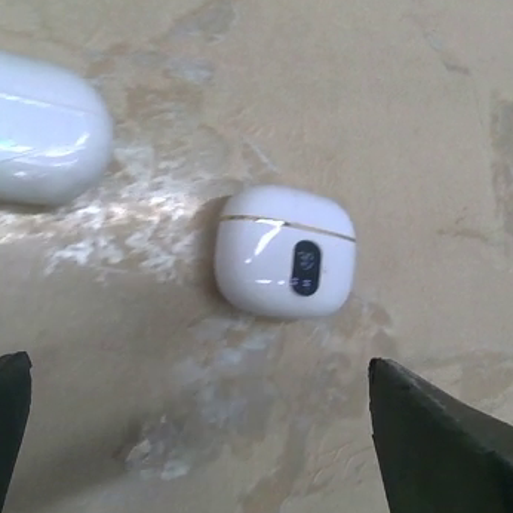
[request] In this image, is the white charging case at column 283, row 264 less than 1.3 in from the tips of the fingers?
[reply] no
